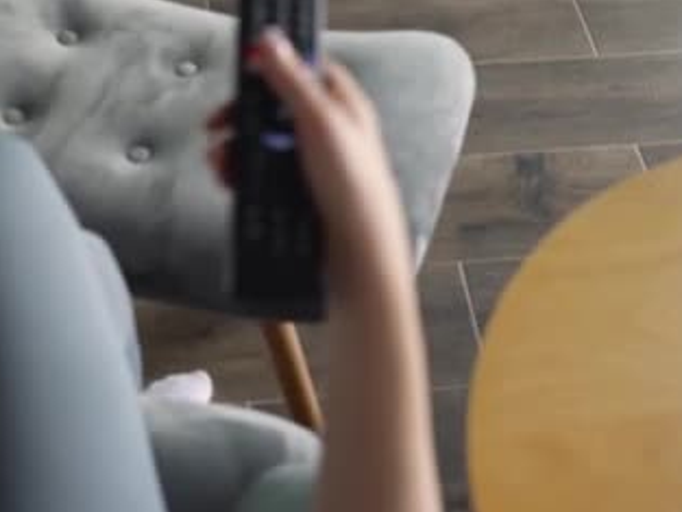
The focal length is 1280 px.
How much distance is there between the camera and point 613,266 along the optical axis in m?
0.94

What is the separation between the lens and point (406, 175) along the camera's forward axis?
3.44ft

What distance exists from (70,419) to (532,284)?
0.36 m

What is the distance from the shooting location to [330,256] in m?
0.59

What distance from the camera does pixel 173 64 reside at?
1156 mm

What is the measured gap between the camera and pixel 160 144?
1096mm

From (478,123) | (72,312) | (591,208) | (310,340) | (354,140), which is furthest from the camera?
(478,123)

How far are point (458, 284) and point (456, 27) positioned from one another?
475 mm

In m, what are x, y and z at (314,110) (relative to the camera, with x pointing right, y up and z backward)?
(-0.01, 0.06, -0.55)

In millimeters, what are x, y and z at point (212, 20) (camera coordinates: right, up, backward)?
(-121, 221, -1202)

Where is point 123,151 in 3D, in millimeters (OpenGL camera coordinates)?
(-187, 90, -1089)

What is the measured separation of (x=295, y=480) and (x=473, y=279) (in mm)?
740

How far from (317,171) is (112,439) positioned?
254mm

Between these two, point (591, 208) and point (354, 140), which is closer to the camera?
point (354, 140)

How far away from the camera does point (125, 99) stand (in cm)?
112

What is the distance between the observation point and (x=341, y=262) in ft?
1.91

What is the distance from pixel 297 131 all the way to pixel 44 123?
1.95 feet

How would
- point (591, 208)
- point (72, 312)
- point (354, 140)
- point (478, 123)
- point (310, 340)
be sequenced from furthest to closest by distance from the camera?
point (478, 123), point (310, 340), point (591, 208), point (72, 312), point (354, 140)

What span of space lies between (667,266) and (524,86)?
2.81 ft

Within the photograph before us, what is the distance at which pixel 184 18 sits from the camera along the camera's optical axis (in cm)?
120

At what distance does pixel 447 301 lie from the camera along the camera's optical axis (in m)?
1.50

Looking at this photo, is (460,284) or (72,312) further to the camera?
(460,284)

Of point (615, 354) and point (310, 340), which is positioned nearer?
point (615, 354)
